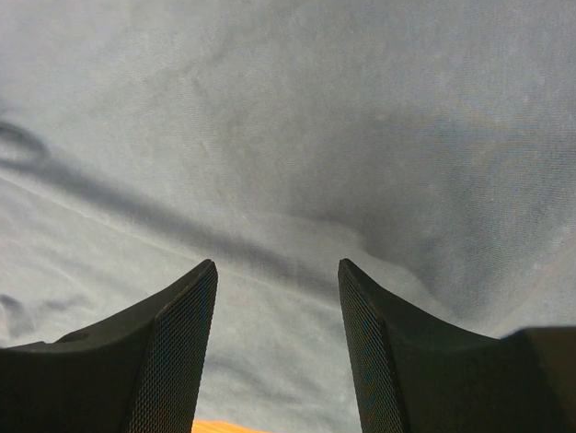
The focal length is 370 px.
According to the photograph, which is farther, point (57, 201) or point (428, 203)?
point (57, 201)

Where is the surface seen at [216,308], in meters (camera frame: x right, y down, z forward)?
(-0.043, 0.056, 0.221)

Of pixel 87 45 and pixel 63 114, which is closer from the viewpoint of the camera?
pixel 87 45

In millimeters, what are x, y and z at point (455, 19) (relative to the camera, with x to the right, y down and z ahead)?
(53, -62, 114)

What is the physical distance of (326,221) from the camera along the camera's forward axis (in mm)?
166

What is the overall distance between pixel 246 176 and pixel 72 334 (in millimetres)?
105

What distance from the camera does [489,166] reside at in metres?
0.132

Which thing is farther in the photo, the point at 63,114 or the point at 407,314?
the point at 63,114

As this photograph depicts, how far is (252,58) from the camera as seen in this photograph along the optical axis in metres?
0.141

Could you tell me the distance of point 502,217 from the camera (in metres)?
0.139

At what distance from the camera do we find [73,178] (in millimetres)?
208

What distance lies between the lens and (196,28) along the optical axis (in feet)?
0.468

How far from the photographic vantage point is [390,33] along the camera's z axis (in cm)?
12.2

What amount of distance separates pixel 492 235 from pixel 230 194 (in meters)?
0.115

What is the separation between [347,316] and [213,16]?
12.3 cm

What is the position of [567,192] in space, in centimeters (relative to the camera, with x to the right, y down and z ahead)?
(9.9, -0.9, 12.7)

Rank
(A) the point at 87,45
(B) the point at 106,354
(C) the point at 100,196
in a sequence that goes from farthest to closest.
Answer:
(C) the point at 100,196 > (A) the point at 87,45 > (B) the point at 106,354

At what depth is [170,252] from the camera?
0.211m

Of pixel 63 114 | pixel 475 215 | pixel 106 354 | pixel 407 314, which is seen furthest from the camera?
pixel 63 114

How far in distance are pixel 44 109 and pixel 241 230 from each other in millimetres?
122

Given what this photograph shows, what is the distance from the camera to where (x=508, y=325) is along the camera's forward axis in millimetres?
160

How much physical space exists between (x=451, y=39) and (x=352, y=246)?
0.090 meters

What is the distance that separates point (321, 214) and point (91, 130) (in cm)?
12.6
